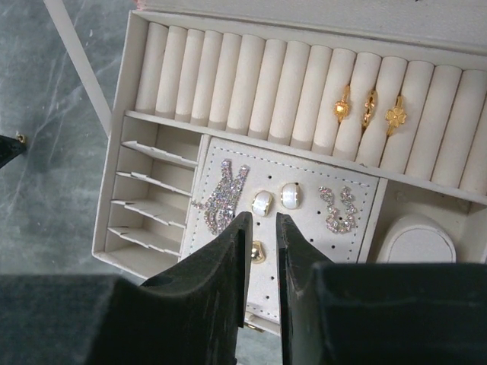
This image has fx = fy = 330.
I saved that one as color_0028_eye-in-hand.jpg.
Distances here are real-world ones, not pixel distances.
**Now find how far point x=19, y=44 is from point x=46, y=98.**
Roughly 6.9 centimeters in a straight line.

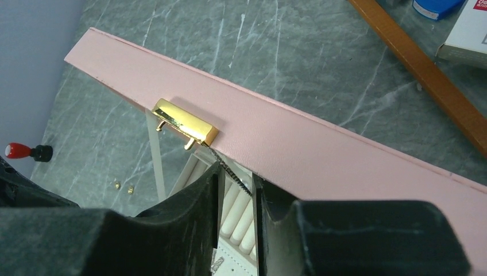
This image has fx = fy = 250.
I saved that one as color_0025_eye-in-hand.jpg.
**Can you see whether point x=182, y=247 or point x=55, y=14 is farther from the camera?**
I'd go with point x=55, y=14.

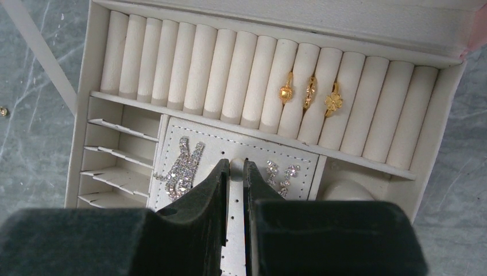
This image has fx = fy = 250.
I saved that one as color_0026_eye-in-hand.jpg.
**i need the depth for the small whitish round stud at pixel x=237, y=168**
The depth is 15.8 centimeters.

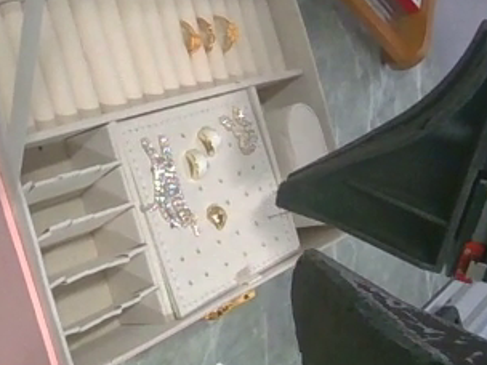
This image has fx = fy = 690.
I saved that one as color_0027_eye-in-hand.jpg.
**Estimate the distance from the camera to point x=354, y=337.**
11.3 centimeters, roughly.

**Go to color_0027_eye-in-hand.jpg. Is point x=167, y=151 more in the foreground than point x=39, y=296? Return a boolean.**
False

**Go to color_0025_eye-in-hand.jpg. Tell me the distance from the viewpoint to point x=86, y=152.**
Looks like 53.3 centimeters.

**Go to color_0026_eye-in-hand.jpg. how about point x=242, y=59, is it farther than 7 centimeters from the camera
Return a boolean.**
True

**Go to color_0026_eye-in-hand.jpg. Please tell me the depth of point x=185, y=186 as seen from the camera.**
That's 16.8 centimeters.

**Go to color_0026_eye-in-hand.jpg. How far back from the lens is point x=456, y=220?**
About 20.2 centimeters.

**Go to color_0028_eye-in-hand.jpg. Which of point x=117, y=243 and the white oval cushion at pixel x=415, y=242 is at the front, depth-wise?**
The white oval cushion at pixel x=415, y=242 is closest.

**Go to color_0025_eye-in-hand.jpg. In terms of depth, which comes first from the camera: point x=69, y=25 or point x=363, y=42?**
The nearer one is point x=363, y=42.

